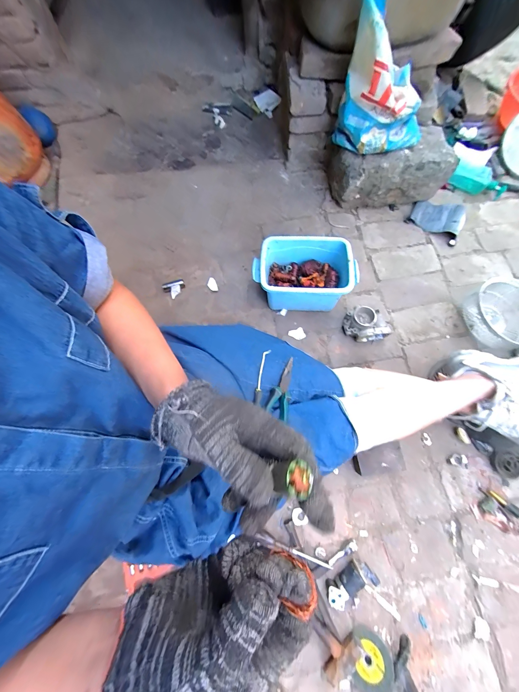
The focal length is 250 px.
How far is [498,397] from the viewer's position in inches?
22.30

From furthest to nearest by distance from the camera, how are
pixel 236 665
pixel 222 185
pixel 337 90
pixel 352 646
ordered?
1. pixel 222 185
2. pixel 337 90
3. pixel 352 646
4. pixel 236 665

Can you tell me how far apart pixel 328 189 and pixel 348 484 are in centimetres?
104.5

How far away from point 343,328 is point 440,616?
74.4cm

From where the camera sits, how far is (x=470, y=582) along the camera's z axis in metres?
0.611

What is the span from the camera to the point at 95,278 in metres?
0.283

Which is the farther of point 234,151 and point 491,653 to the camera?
point 234,151

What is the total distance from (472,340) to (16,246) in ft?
3.467

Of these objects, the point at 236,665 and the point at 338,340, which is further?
the point at 338,340

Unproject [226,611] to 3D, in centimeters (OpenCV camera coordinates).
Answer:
(-2.0, 16.0, 15.3)

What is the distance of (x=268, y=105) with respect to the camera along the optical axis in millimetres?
1112

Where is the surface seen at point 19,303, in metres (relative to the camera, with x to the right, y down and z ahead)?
(-0.167, -0.030, 0.175)

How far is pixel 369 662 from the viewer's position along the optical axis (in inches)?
22.07

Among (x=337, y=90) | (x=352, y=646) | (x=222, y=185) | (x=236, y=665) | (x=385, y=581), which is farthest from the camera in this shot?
(x=222, y=185)

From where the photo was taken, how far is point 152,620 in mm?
167

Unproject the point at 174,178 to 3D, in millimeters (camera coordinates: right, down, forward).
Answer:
(-366, -720, 1084)

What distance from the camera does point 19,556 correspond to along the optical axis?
16.9 centimetres

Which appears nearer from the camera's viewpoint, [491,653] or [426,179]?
[491,653]

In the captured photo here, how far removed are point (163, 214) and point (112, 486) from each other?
1.073 meters

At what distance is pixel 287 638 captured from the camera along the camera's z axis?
16.3 cm

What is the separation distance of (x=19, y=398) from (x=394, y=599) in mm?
876

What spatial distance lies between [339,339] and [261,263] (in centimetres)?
34.2

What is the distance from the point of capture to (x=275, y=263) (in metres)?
0.863
